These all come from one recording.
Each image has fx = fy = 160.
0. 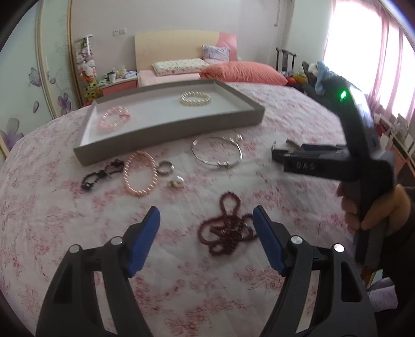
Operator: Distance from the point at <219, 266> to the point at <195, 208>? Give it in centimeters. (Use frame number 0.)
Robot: 6.3
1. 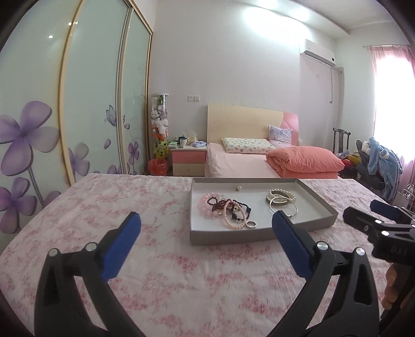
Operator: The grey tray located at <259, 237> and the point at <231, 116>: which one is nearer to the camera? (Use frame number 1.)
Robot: grey tray located at <259, 237>
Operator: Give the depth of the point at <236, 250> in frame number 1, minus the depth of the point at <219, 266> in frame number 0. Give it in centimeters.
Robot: 11.6
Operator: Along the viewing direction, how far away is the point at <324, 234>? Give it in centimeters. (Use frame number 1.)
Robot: 24.6
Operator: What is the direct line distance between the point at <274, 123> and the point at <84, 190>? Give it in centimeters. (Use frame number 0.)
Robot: 34.9
